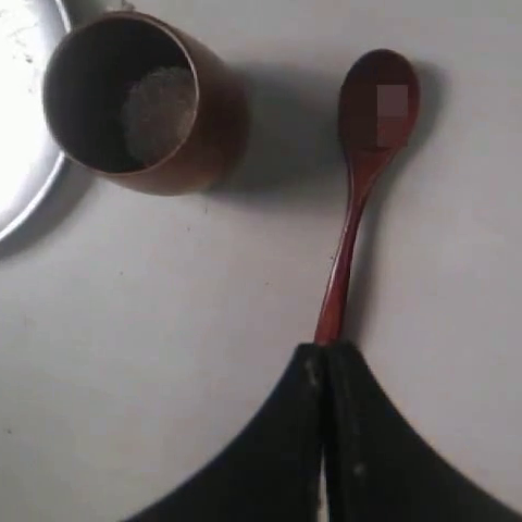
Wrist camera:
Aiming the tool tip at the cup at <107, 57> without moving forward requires 96 mm left and 64 mm up.
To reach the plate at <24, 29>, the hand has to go left.
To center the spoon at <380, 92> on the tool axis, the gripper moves 27 mm right and 46 mm up.
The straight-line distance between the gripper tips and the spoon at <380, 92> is 185 mm.
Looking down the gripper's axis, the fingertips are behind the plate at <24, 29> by 221 mm.
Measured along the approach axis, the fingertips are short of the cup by 150 mm.
